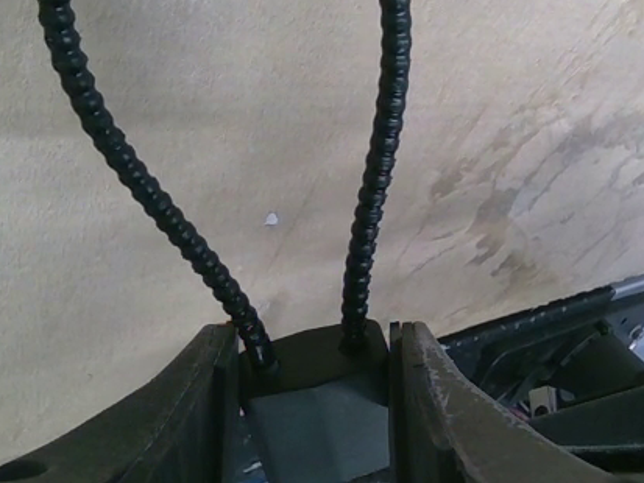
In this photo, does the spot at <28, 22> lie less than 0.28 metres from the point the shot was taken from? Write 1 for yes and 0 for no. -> 1
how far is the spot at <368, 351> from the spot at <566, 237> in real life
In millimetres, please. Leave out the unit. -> 255
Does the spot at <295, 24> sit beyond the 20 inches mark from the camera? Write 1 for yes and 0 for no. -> 0
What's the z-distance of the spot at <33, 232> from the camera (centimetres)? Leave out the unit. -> 18.0
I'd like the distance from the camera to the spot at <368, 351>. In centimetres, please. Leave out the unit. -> 14.5
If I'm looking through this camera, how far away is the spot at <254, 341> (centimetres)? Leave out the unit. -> 13.9
